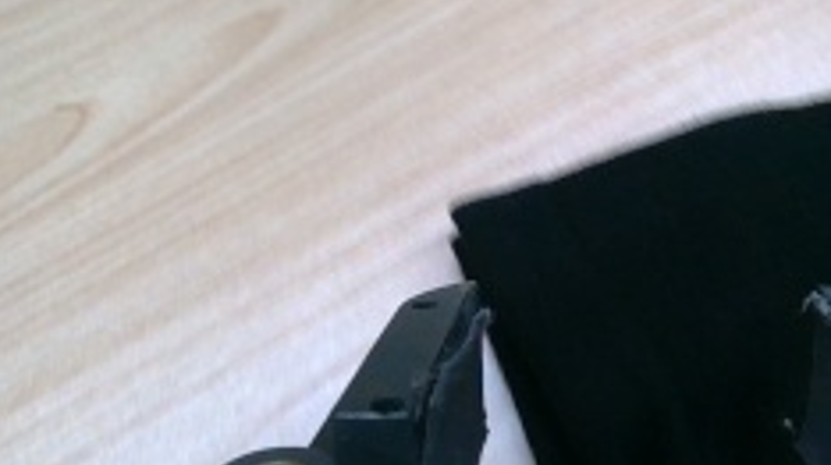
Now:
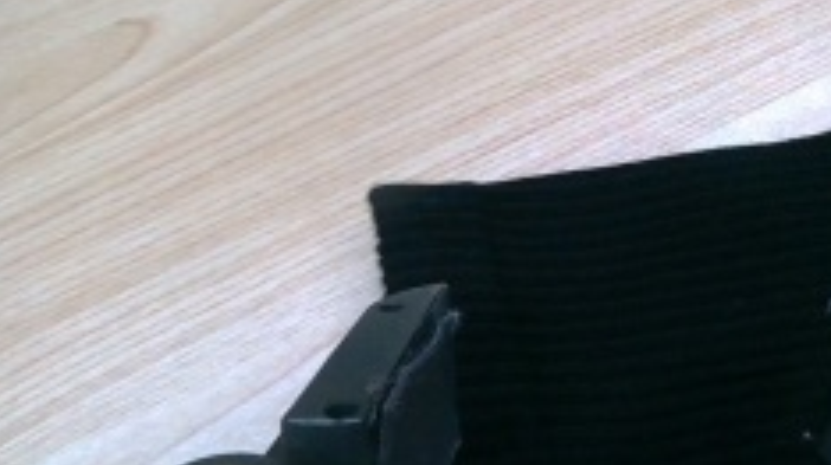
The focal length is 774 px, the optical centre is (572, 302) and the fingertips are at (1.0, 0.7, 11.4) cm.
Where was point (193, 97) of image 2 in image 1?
[137, 177]
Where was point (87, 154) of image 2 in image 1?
[34, 242]
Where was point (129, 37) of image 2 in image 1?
[68, 121]
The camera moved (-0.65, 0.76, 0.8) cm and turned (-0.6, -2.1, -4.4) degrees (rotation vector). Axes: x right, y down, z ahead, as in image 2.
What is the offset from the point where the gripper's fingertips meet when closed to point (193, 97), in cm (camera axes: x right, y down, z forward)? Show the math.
In image 1: (137, 177)
Lens distortion: small
Without the rotation = (137, 177) rotated by (0.6, 2.1, 4.4) degrees = (184, 140)
Disparity in y = 140 - 97 = 43 px
Pixels from centre = 140 - 302 = -162 px
Depth = (focal length * move down - pixels from centre * move ahead) / disparity = (774 * 0.76 - (-162) * 0.8) / 43 = (588.24 - (-129.6)) / 43 = 717.84 / 43 = 16.7 cm
Right of the camera = (x - centre x) * depth / focal length = (193 - 572) * 16.7 / 774 = -8.2 cm
Down from the camera = (y - centre y) * depth / focal length = (97 - 302) * 16.7 / 774 = -4.4 cm
From the fingertips = (right, down, depth) - fingertips = (-8.2, -4.4, 16.7) - (1.0, 0.7, 11.4) = (-9.2, -5.1, 5.3) cm
Would the fingertips close on that exact spot? no
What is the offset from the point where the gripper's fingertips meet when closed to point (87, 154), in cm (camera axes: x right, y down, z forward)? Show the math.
In image 1: (34, 242)
Lens distortion: small
Without the rotation = (34, 242) rotated by (0.6, 2.1, 4.4) degrees = (81, 196)
Disparity in y = 196 - 154 = 42 px
Pixels from centre = 196 - 302 = -106 px
Depth = (focal length * move down - pixels from centre * move ahead) / disparity = (774 * 0.76 - (-106) * 0.8) / 42 = (588.24 - (-84.8)) / 42 = 673.04 / 42 = 16.0 cm
Right of the camera = (x - centre x) * depth / focal length = (87 - 572) * 16.0 / 774 = -10.0 cm
Down from the camera = (y - centre y) * depth / focal length = (154 - 302) * 16.0 / 774 = -3.1 cm
From the fingertips = (right, down, depth) - fingertips = (-10.0, -3.1, 16.0) - (1.0, 0.7, 11.4) = (-11.0, -3.8, 4.6) cm
Would the fingertips close on that exact spot? no
